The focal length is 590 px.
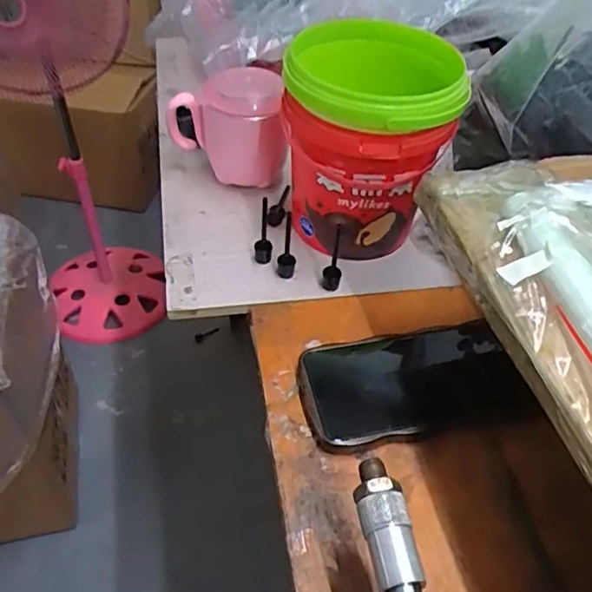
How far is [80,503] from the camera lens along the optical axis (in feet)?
3.66

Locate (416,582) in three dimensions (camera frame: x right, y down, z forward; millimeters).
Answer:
(52, 125, 255)

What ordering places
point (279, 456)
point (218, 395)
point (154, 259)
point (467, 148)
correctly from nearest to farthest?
point (279, 456), point (467, 148), point (218, 395), point (154, 259)

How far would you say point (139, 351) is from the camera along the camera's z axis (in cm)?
130.9

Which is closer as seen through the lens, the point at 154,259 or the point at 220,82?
the point at 220,82

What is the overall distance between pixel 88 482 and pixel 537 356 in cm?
107.3

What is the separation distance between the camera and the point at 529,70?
0.38 metres

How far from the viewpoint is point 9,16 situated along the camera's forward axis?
851 mm

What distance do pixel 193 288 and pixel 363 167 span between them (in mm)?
163

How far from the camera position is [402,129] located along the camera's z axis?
1.298 feet

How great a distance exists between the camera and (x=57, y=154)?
3.818 feet

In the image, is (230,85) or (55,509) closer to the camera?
(230,85)

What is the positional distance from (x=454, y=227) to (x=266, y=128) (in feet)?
0.75

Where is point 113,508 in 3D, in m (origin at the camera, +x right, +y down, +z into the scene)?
(-0.356, 0.413, 1.139)

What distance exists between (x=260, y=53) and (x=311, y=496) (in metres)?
0.40

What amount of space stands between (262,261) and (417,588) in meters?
0.29

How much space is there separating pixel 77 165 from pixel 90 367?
0.43m

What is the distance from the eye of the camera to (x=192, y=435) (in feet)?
4.04

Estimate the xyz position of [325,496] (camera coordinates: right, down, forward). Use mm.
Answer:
(18, 121, 353)

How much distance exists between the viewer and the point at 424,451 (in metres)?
0.37

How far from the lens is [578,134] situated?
0.41 metres

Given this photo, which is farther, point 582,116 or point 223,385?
point 223,385

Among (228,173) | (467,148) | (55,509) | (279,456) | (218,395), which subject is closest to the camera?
(279,456)
